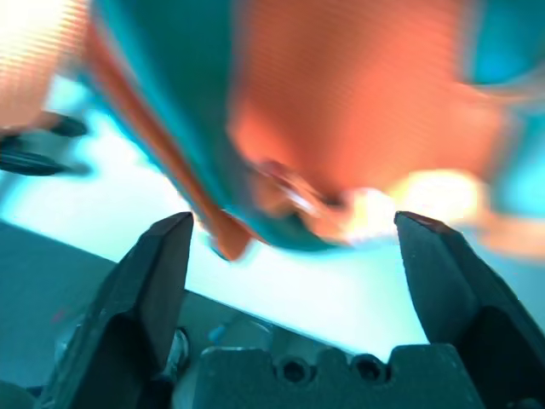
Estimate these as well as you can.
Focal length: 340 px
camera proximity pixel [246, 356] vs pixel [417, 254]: pixel [246, 356]
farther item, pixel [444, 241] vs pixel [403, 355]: pixel [444, 241]
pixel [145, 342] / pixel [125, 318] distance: 1cm
